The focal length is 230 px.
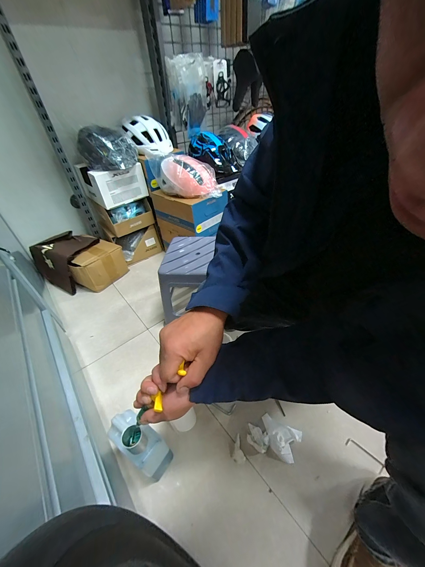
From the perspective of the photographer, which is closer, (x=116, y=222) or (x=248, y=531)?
(x=248, y=531)

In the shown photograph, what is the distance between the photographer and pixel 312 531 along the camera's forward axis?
18.76 inches

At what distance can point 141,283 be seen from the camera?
116.5cm

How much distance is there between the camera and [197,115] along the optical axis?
3.649 ft

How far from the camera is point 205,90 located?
3.637 ft

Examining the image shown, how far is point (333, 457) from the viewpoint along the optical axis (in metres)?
0.57

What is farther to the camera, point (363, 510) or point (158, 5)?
point (158, 5)

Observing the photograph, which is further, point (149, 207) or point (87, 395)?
point (149, 207)

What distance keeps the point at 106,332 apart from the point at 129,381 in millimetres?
254

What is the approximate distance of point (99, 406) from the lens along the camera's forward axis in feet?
2.26

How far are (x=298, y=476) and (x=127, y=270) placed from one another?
1.10 m

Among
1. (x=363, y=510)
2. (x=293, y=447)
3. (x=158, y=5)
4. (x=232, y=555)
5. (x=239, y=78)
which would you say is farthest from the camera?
(x=239, y=78)

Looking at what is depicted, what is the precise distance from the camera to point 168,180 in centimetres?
97.7

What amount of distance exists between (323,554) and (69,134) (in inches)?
60.98

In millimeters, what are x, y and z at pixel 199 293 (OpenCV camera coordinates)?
(-21, 16, 365)

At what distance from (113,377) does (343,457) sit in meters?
0.70

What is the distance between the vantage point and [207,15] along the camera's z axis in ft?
3.13

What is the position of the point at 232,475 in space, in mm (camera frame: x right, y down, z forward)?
(49, 471, 554)

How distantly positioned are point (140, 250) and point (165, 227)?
0.709 feet

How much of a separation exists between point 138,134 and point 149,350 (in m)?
0.98

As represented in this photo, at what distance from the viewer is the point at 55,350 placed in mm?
632

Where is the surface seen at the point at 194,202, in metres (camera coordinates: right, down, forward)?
(-0.076, -0.351, 0.981)

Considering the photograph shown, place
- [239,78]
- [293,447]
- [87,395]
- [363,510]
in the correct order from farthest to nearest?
[239,78]
[87,395]
[293,447]
[363,510]
